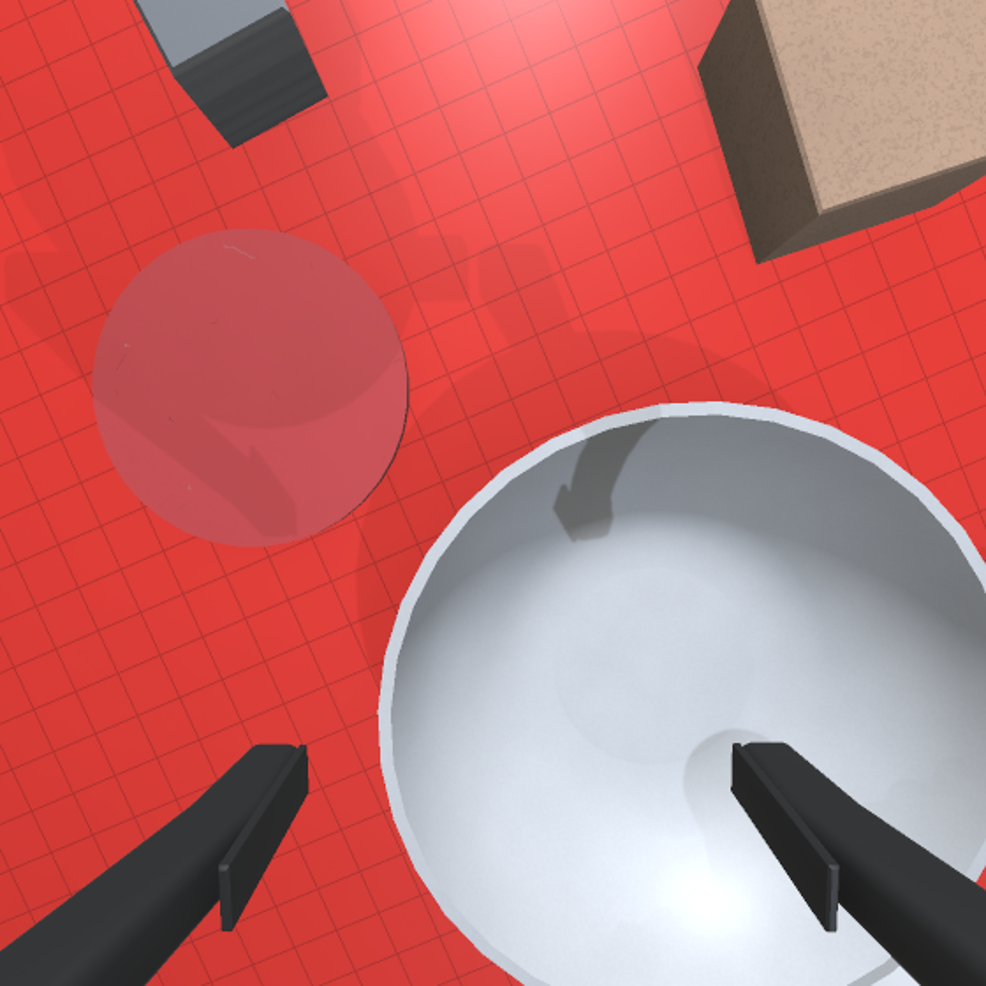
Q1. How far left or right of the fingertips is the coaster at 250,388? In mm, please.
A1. My estimate is 78 millimetres to the left.

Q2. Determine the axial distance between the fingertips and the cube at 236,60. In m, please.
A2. Roughly 0.051 metres ahead of the tips.

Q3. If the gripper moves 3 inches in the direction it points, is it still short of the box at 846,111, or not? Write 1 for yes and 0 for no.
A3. 0

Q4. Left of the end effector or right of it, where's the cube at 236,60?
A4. Left for the cube at 236,60.

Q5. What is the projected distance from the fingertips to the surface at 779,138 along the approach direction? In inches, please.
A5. Close to 2.0 inches.

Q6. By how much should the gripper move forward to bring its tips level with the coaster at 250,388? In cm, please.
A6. 7.0 centimetres or so.

